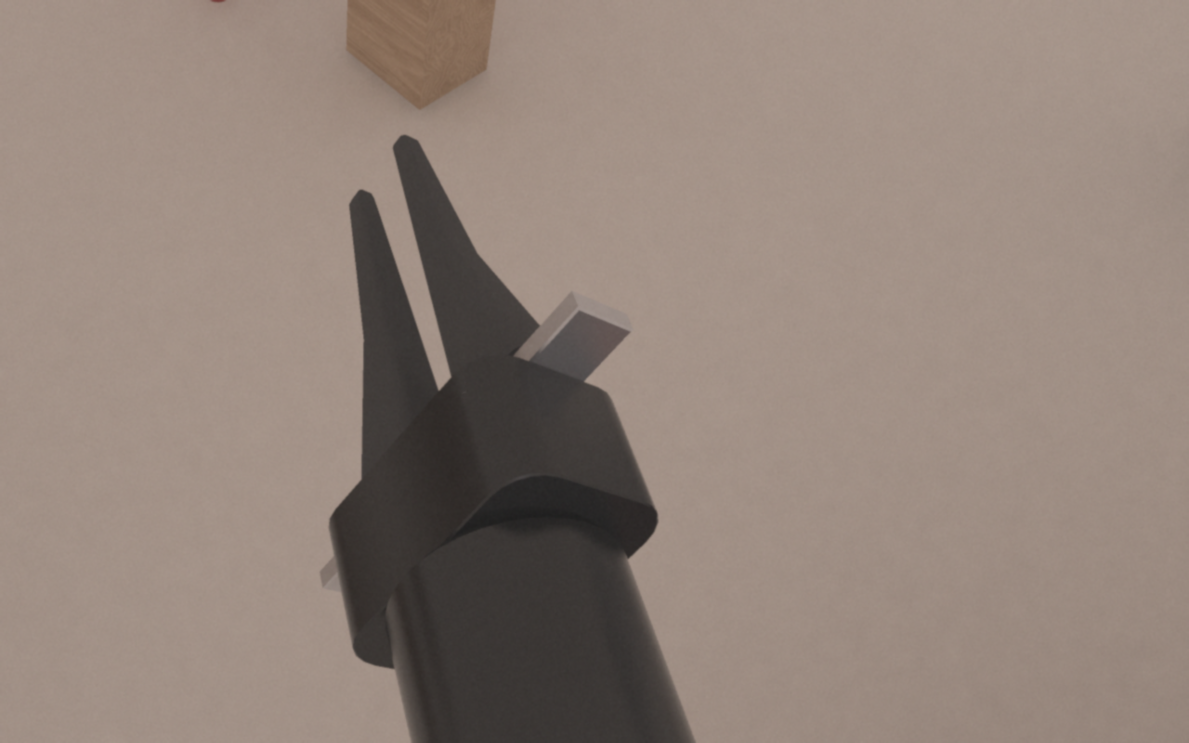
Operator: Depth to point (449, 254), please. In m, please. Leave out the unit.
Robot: 0.3
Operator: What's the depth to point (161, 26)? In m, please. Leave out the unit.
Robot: 1.7
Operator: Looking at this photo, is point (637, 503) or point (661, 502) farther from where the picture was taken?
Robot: point (661, 502)
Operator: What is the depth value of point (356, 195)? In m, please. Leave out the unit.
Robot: 0.4
